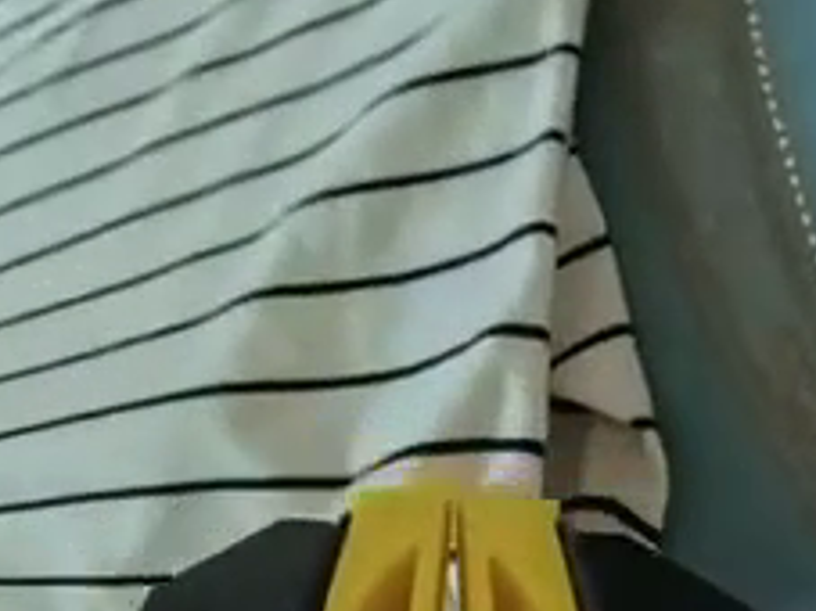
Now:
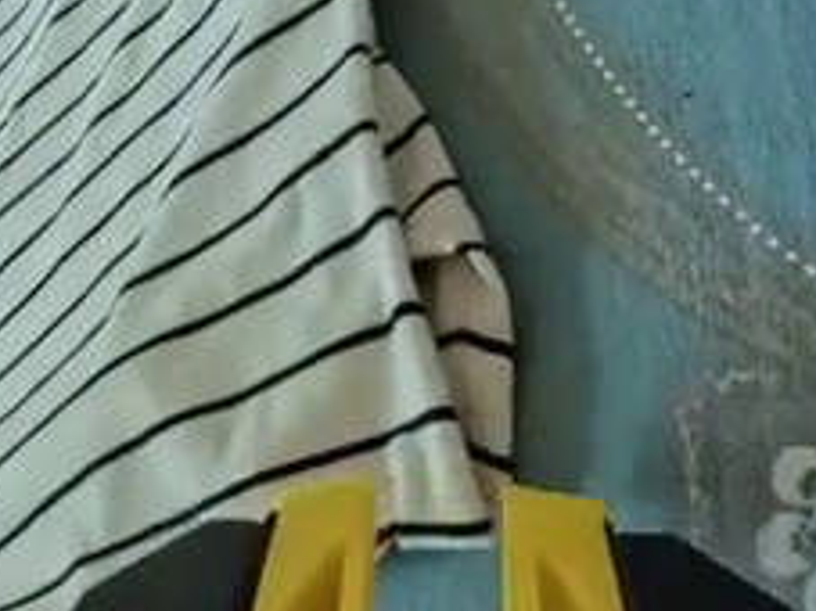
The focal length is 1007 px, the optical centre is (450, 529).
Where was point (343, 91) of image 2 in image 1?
[528, 179]
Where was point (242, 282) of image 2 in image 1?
[368, 353]
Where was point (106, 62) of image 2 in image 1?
[220, 5]
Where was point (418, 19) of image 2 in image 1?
[622, 118]
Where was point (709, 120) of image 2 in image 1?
out of view
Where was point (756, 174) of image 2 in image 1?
out of view
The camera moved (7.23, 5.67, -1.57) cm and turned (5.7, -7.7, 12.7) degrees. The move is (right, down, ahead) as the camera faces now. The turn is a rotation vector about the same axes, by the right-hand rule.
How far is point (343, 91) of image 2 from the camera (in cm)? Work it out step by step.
In image 1: (528, 179)
Lens distortion: too large to triangulate
Depth ≈ 28.0 cm
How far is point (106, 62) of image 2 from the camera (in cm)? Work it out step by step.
In image 1: (220, 5)
Lens distortion: too large to triangulate
Depth ≈ 40.1 cm
